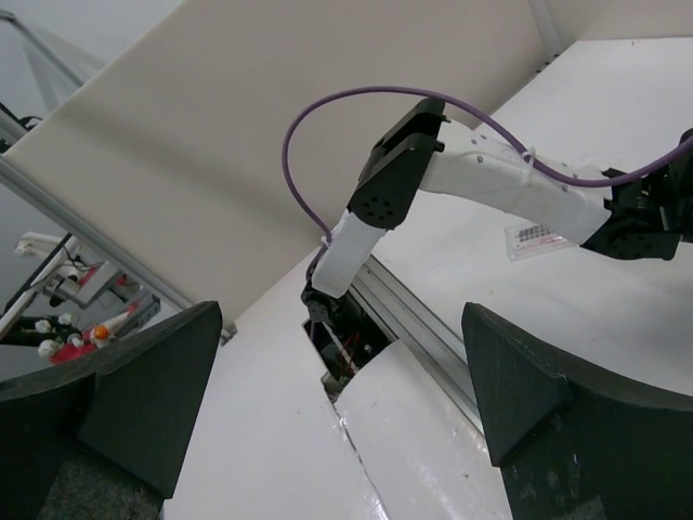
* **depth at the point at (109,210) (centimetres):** 79.3
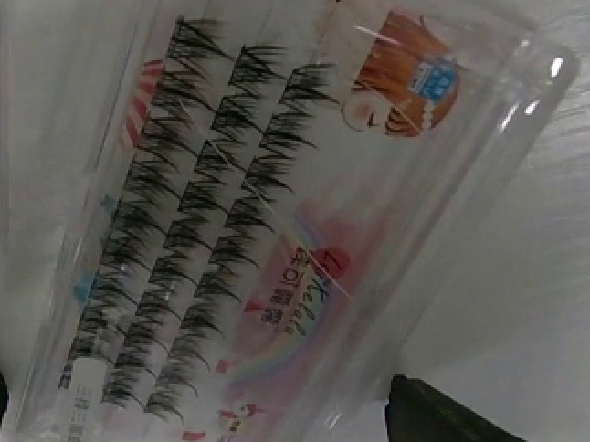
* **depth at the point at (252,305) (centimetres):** 13.7
